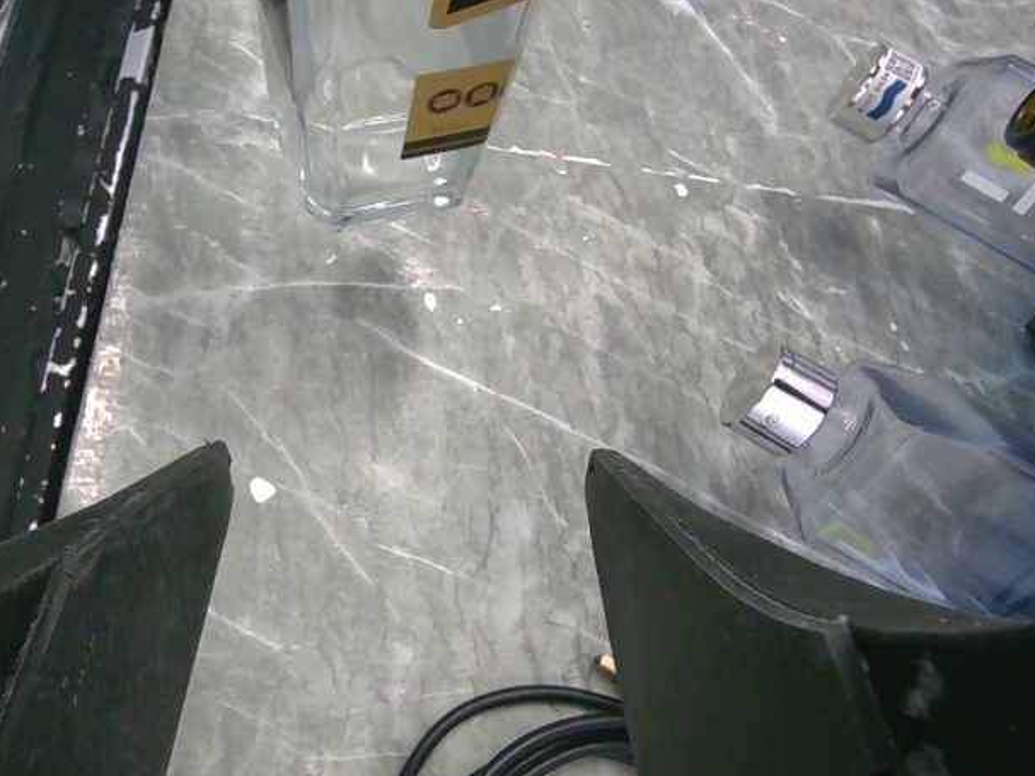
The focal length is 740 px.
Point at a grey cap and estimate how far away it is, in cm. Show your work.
Location: (783, 388)
Edge pixels: (753, 441), (803, 357)
Apparent size = sqrt((803 - 753)^2 + (441 - 357)^2) = 98 px
Physical size: about 3.2 cm
Depth = focal length * physical size / apparent size = 740 * 3.2 / 98 = 24.2 cm
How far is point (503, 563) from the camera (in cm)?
29.0
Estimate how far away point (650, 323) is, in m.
0.336
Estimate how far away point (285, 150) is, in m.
0.336
